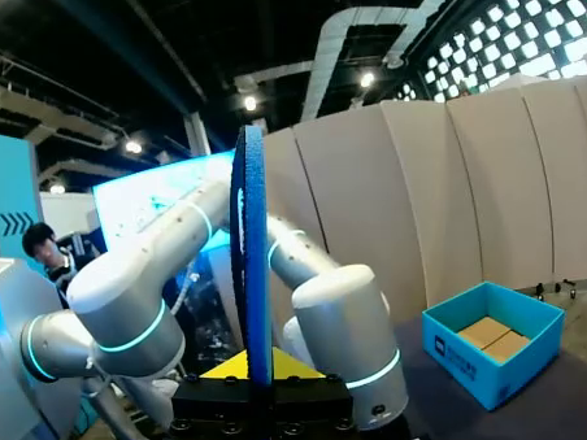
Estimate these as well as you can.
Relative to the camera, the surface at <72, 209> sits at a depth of 259 cm.
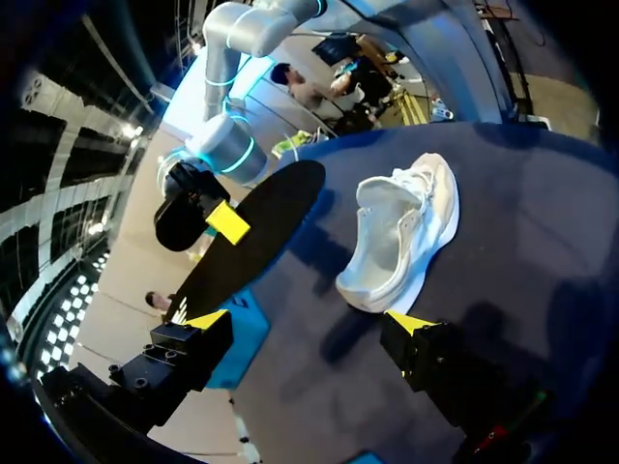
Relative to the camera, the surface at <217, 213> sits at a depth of 17 cm.
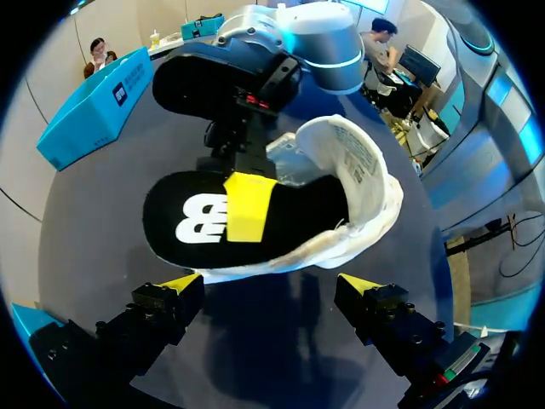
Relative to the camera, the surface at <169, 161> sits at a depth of 25 cm.
